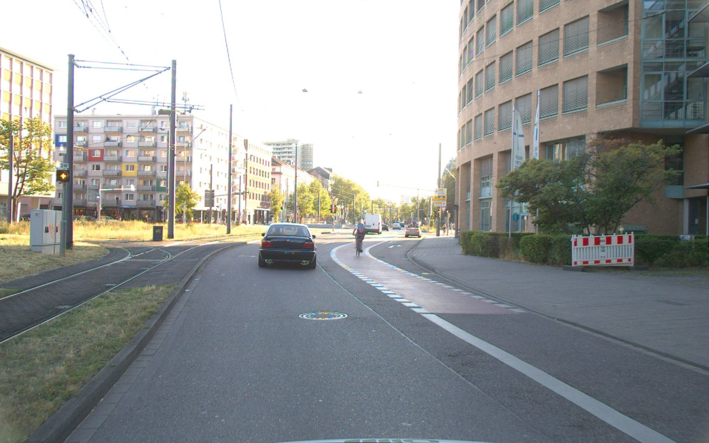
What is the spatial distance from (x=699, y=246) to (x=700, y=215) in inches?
816

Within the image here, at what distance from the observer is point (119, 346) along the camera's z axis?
657 cm

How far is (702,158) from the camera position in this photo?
117ft

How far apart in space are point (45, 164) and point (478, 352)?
3220 inches

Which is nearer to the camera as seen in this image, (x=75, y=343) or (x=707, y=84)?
(x=75, y=343)

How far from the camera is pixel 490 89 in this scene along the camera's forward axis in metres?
48.1

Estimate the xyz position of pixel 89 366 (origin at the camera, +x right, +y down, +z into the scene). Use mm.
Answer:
(-2549, 1336, 5621)

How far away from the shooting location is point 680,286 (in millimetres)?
13843

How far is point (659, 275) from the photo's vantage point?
17062 millimetres

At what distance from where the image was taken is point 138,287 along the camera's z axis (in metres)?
11.7

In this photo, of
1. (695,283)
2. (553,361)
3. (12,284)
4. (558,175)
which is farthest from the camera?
(558,175)

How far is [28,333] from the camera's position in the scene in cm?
726

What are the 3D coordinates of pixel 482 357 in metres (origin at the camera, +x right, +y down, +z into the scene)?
(1.37, 1.49, 6.68)

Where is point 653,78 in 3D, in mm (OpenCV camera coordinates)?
(18863, -8571, 38354)

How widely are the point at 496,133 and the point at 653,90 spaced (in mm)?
11663

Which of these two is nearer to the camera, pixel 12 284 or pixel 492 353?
pixel 492 353

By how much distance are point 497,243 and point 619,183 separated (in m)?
5.77

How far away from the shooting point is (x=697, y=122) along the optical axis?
35285 millimetres

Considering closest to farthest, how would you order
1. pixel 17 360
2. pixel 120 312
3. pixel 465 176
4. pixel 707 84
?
pixel 17 360, pixel 120 312, pixel 707 84, pixel 465 176

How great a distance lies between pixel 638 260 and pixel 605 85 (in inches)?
743

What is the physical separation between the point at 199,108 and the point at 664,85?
2735 cm

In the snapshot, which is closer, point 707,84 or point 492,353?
point 492,353

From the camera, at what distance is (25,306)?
949 cm
